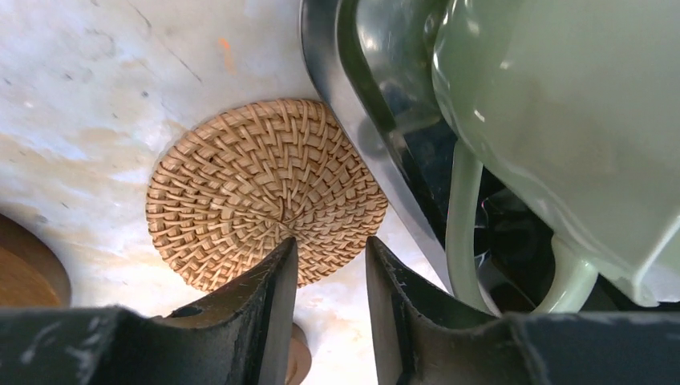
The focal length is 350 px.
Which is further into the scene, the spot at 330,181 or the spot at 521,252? the spot at 521,252
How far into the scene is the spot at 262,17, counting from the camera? around 9.9 centimeters
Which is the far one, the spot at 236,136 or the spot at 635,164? the spot at 236,136
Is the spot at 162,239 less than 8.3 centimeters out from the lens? no
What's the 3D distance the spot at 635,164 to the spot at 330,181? around 9.3 centimeters
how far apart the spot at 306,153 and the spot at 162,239 around 6.4 centimeters
